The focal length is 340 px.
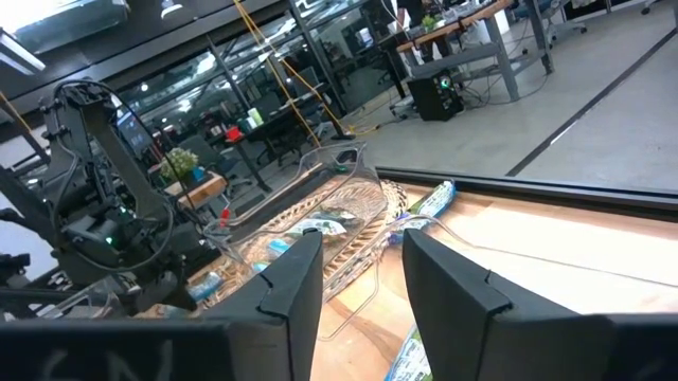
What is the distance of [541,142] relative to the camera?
2.327 meters

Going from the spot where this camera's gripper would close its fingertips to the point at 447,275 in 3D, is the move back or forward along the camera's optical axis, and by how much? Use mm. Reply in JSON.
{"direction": "back", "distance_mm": 35}

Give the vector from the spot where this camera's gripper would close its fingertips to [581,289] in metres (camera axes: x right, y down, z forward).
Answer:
(0.181, 0.062, 0.160)

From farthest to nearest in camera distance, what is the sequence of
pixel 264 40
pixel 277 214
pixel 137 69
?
pixel 264 40 → pixel 137 69 → pixel 277 214

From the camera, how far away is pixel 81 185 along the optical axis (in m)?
0.456

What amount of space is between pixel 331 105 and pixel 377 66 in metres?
0.906

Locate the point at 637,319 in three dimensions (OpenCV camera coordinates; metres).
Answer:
(0.031, 0.014, 0.036)

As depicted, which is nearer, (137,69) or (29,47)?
(29,47)

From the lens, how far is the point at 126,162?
0.589 m

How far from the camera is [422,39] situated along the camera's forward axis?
3.485m

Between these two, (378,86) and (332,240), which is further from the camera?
(378,86)

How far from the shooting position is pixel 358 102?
17.487 ft

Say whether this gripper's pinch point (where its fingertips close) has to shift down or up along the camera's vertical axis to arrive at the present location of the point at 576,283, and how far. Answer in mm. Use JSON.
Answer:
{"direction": "down", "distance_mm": 58}

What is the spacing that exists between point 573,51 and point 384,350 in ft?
14.708

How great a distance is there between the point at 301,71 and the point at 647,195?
500.5cm

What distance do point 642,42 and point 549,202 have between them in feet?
12.346

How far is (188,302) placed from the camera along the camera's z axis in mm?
548

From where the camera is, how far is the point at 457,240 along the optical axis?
0.396m

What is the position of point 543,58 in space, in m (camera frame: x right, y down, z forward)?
(2.087, -1.302, 3.453)

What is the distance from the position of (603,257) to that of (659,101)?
257.1cm

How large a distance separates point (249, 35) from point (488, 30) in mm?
3082

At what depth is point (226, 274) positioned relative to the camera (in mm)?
619

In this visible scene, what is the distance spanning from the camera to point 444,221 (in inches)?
17.39

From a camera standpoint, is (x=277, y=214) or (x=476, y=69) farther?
(x=476, y=69)

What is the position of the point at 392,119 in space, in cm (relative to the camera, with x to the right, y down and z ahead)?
(77.9, -96.6, 486.4)

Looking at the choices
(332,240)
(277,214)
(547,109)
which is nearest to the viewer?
(332,240)

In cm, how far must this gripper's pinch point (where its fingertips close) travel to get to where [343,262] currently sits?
35.9
